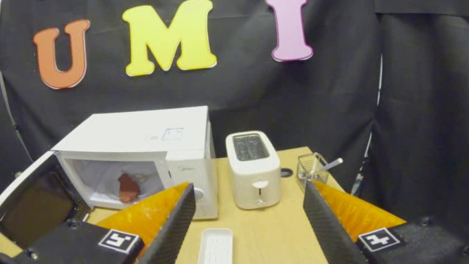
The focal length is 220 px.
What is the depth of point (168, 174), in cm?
44.4
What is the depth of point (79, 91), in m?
0.761
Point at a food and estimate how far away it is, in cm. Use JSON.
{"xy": [128, 186], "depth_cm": 56.1}
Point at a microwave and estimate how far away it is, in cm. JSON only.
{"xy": [142, 143], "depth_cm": 47.0}
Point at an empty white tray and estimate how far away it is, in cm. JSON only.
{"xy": [215, 251], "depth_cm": 39.0}
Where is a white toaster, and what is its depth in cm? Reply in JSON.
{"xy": [252, 168], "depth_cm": 51.8}
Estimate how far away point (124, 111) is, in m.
0.821
